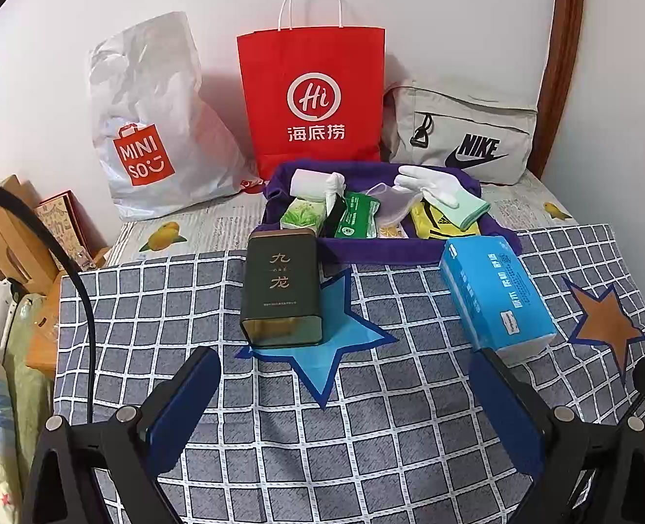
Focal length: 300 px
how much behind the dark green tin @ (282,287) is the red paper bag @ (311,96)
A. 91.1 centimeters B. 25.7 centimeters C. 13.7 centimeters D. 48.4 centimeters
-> C.
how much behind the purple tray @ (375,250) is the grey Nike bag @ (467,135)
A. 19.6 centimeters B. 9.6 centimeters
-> B.
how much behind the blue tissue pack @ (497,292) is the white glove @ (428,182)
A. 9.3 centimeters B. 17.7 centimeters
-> B.
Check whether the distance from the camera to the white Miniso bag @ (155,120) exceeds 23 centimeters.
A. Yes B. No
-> A.
